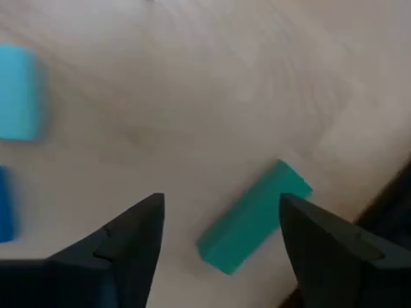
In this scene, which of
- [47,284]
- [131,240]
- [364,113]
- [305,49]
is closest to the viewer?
[47,284]

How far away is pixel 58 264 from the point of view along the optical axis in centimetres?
3.8

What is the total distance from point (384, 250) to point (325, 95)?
0.117 m

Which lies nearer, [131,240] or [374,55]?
[131,240]

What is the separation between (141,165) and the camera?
148mm

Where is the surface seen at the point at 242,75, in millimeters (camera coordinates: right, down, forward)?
(19, -41, 146)

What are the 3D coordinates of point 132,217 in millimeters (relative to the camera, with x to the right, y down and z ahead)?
(-21, 19, 80)

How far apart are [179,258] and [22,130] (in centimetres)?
11.5

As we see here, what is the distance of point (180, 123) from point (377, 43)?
12.1 cm

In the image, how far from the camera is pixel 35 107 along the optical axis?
0.386 feet

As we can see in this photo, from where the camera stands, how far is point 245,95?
0.150 meters

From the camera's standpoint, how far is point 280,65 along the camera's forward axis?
0.489 feet

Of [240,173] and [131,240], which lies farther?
[240,173]

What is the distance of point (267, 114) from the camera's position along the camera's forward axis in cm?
15.7

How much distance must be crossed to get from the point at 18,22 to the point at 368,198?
22.8 cm

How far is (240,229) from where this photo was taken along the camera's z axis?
6.56 inches

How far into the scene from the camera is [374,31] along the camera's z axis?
0.513ft

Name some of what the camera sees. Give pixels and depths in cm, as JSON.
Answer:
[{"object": "green rectangular bar", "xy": [253, 216], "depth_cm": 16.6}]
